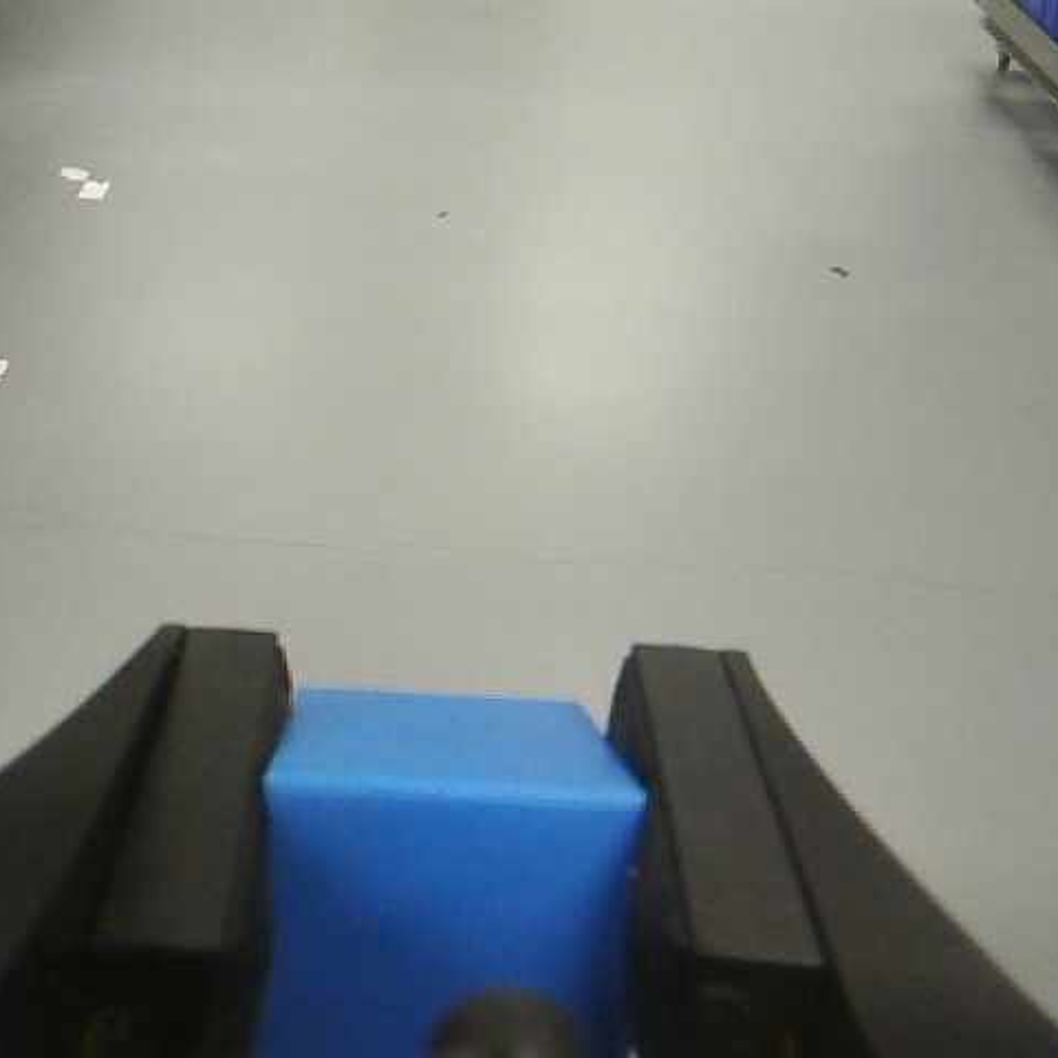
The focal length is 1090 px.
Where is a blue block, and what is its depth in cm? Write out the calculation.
Pixel: (452, 847)
Edges: (449, 1010), (459, 697)
Size in the image = sqrt((459 - 449)^2 + (1010 - 697)^2) = 313 px
Physical size ≈ 3.2 cm
Distance from the camera = focal length * physical size / size in the image = 1090 * 3.2 / 313 = 11.1 cm
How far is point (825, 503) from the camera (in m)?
1.49
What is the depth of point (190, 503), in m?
1.47
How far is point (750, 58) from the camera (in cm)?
260.6
